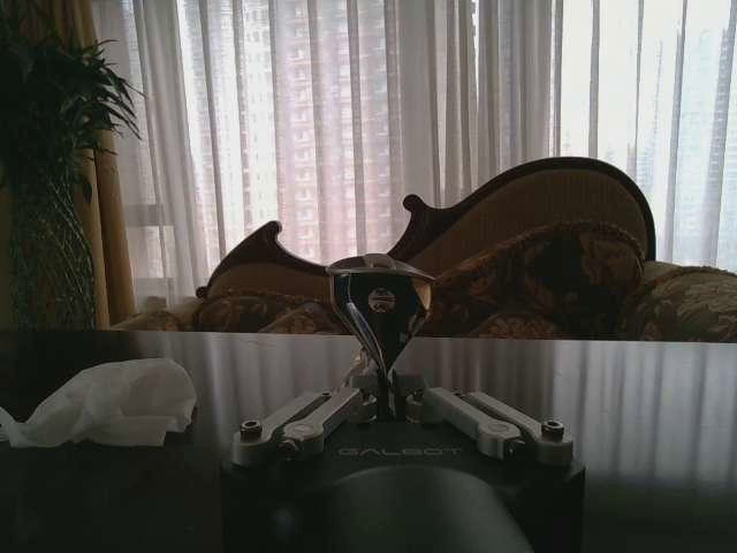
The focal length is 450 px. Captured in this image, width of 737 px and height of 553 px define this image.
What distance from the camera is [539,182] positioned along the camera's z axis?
1515 millimetres

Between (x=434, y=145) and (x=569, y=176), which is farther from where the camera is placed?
(x=434, y=145)

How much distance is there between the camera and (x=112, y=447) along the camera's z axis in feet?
0.805

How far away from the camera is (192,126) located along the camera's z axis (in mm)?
2383

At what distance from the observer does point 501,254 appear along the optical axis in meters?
1.364

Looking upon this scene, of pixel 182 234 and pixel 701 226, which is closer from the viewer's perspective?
pixel 701 226

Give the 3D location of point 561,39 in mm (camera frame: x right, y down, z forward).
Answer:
(889, -1077, 2010)

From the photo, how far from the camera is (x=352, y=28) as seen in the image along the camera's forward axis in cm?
214.7

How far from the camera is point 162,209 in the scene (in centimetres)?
251.6

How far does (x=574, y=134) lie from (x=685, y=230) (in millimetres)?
659

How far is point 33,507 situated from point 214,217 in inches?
93.37

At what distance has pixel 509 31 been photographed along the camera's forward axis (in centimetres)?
204.7

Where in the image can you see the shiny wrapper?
[379, 301]

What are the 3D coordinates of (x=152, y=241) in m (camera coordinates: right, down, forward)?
(-1.199, -0.215, 2.552)

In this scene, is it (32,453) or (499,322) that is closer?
(32,453)

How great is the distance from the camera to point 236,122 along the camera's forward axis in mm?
2325

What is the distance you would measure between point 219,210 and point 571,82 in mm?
1833

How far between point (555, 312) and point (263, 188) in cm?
161.3
